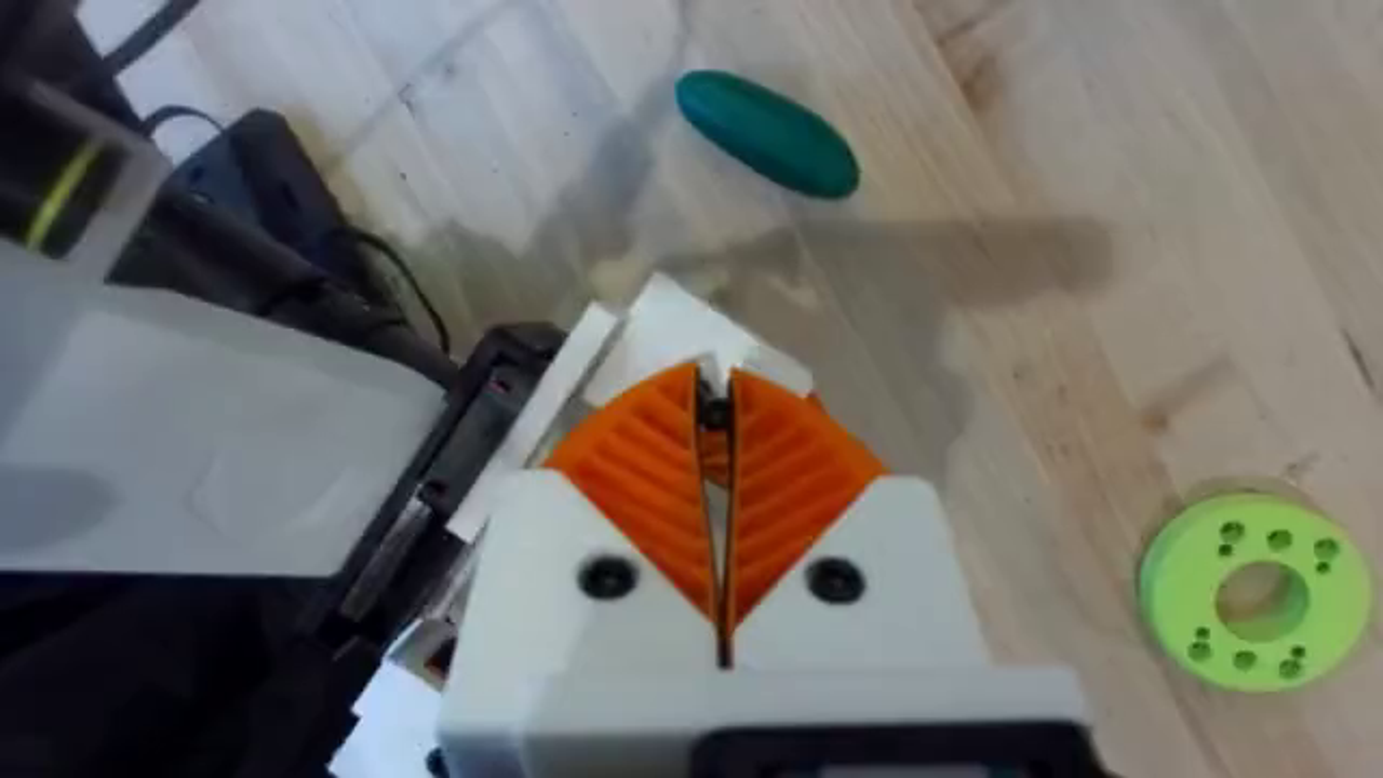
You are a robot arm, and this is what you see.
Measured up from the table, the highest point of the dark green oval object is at 1.0 inches.
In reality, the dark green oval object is 1.3 inches wide.
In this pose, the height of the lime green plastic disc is 0.8 inches.
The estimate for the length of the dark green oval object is 3.5 inches.
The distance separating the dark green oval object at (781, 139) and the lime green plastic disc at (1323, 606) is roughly 12.2 inches.
